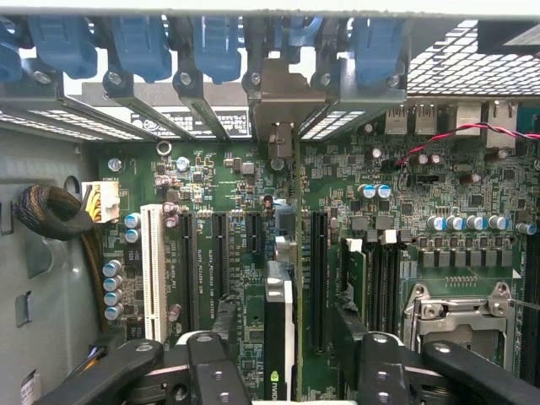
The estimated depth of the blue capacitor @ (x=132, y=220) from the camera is 20.0 cm.
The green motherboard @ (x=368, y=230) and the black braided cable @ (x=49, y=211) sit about 16.4 cm from each other.
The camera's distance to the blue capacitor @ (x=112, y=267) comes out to 20.2 cm.
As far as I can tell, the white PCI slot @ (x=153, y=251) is 19.6 cm from the camera.
